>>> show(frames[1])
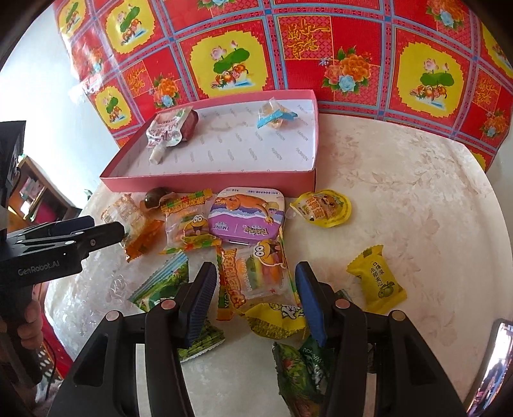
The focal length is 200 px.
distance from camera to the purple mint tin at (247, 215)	5.6 in
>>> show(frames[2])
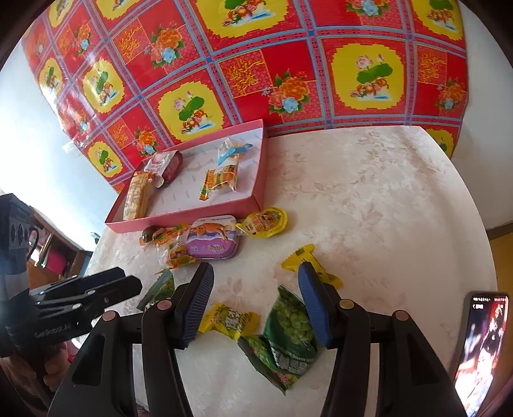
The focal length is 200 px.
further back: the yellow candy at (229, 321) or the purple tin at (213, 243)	the purple tin
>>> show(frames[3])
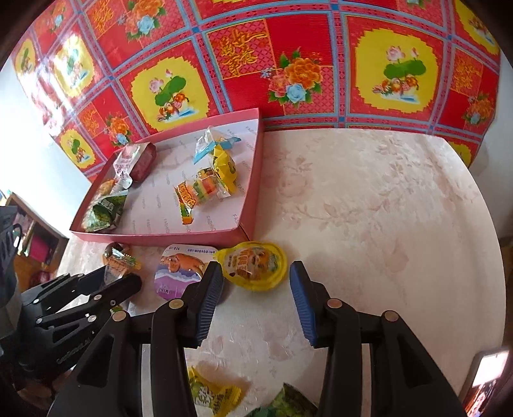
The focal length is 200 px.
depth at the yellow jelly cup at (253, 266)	4.9 in
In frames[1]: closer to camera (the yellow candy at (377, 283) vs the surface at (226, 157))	the yellow candy at (377, 283)
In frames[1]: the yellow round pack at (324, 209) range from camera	5.2 in
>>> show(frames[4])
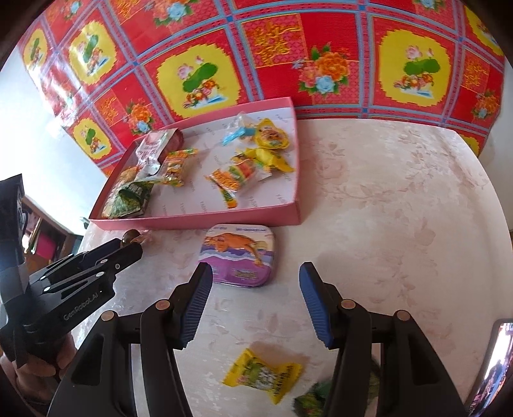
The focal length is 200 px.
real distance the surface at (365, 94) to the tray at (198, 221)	9.8 in
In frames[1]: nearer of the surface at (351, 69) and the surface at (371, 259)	the surface at (371, 259)
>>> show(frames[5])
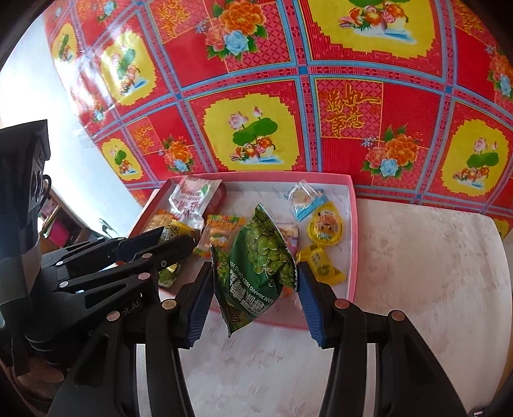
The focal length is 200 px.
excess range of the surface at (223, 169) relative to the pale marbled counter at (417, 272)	5.0 in
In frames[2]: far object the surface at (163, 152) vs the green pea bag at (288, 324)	the surface at (163, 152)
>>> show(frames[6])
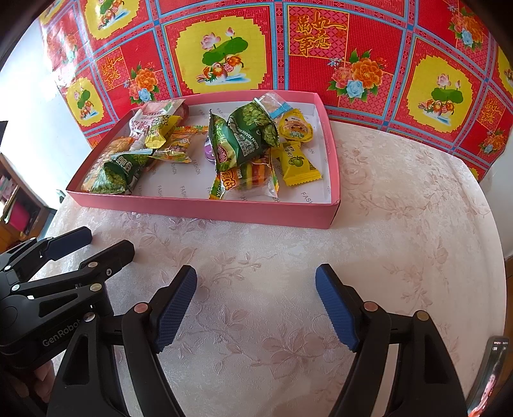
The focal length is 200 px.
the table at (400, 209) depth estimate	5.5 in
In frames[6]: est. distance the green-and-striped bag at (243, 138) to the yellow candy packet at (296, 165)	1.9 in
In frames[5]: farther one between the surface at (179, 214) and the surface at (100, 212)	the surface at (100, 212)
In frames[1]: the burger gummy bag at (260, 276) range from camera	4.4 in
